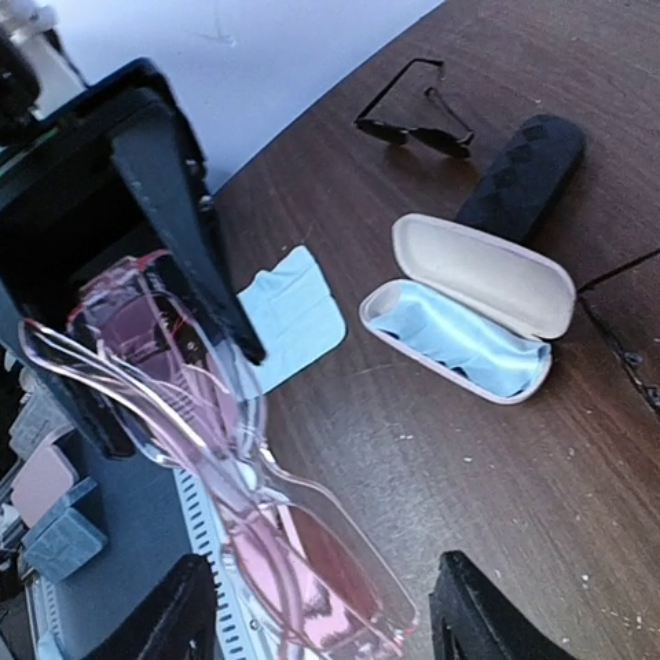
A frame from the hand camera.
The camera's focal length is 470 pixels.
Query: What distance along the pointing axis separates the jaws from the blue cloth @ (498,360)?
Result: 21.4 cm
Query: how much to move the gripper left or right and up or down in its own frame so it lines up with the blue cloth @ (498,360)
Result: Right by 12.7 cm, then down by 6.0 cm
